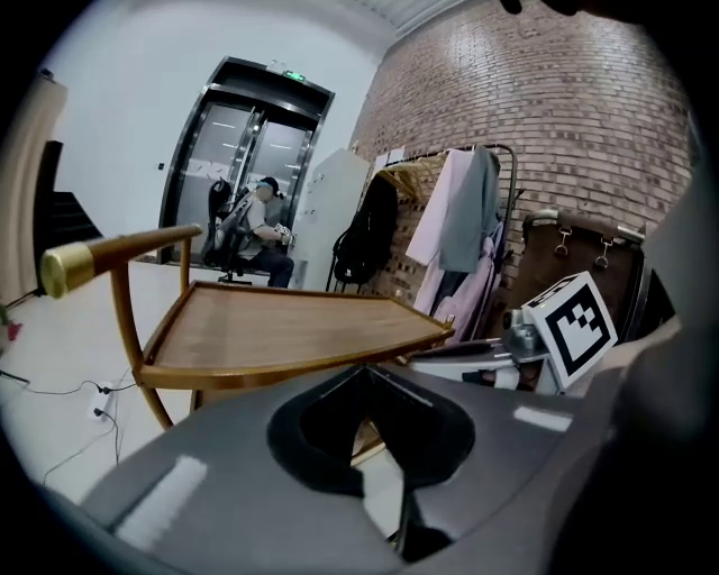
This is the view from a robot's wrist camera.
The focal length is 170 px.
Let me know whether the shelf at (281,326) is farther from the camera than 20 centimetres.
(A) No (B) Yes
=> B
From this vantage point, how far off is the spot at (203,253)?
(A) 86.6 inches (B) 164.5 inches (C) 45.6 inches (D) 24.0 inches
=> C
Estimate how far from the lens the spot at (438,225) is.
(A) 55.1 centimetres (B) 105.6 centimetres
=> A
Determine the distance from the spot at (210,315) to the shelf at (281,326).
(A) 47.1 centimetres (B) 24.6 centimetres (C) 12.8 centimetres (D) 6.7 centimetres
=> C
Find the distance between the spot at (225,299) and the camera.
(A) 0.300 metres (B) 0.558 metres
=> A
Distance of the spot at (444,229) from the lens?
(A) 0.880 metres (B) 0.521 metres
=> B
